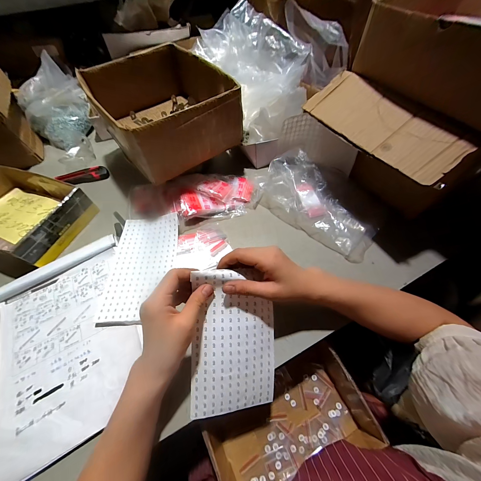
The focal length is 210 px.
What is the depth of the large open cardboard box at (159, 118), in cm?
49.6
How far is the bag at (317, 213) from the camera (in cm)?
47.4
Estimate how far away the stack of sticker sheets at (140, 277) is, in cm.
41.9
